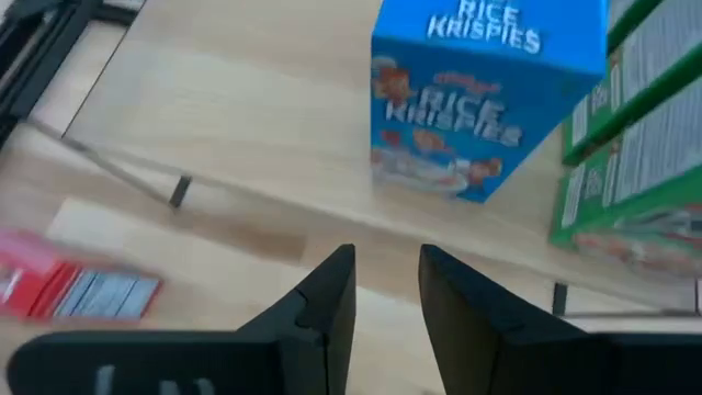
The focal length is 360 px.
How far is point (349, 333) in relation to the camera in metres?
0.088

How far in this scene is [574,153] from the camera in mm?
210

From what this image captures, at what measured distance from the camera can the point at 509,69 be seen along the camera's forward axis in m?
0.112

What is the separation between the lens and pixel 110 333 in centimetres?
3.5

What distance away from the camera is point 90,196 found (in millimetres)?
381

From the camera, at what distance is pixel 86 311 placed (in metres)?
0.268

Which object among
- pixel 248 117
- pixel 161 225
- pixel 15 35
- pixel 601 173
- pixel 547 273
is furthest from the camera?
pixel 15 35

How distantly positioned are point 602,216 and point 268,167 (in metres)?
0.184

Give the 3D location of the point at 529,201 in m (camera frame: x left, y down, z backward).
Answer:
(-0.106, 0.001, -0.216)

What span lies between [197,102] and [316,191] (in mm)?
108

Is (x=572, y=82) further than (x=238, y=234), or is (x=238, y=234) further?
(x=238, y=234)

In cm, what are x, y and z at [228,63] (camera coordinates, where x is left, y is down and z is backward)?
(9.2, -9.9, -25.5)

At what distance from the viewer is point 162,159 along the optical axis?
0.231 m

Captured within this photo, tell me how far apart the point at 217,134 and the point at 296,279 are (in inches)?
6.67

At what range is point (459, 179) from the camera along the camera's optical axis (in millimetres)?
190

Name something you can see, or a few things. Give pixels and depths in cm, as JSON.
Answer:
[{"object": "green boxes", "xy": [636, 131], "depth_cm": 15.2}, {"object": "blue box", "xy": [488, 99], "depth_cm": 12.6}]

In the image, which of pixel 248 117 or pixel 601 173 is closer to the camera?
pixel 601 173

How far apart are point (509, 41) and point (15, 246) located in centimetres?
31.9
